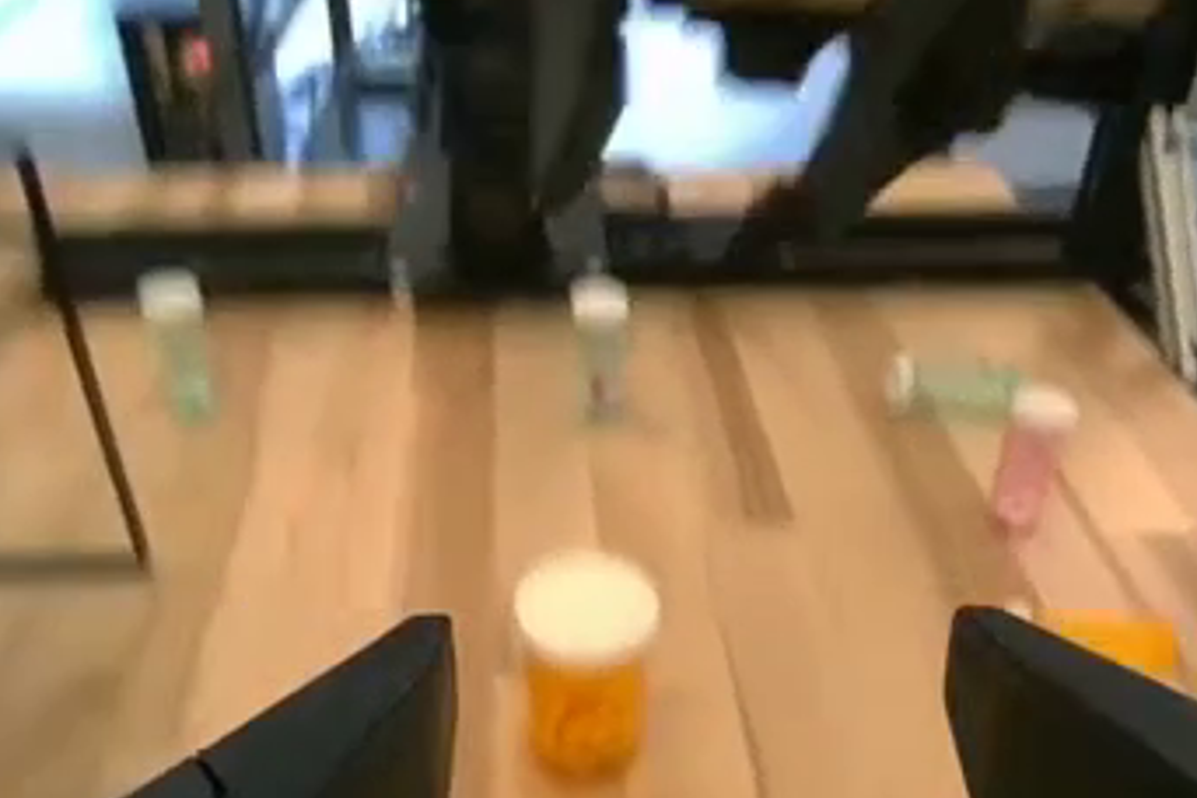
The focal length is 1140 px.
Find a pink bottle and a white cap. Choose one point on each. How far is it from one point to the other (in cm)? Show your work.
Pink bottle: pixel (1041, 425), depth ≈ 46.5 cm
White cap: pixel (589, 607), depth ≈ 36.0 cm
Difference across the image ≈ 19.5 cm
Depth difference = 46.5 - 36.0 = 10.5 cm
Straight-line distance = sqrt(difference across the image^2 + depth difference^2) = sqrt(19.5^2 + 10.5^2) = 22.1 cm
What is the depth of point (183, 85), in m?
2.33
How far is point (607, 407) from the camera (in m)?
0.57
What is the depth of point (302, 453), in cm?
53.4
